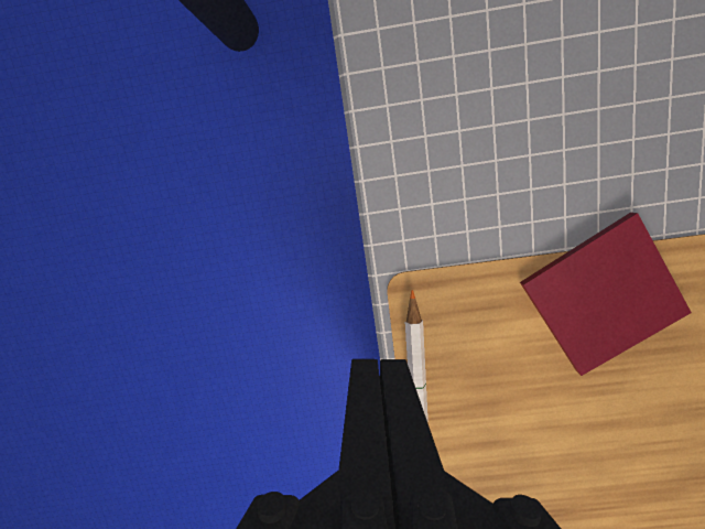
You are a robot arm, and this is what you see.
How far is the tile at (606, 294) from me, looking through this camera?

Maybe 16.6 centimeters.

Estimate the extra distance from the camera to point (136, 505) compared with the pencil at (416, 351).

By about 96.5 centimeters.

How do point (331, 54) and point (364, 85) compare, which is closer to the camera?

Point (364, 85) is closest.

What's the depth of point (691, 257) in this frame?

About 16.6 centimeters from the camera.

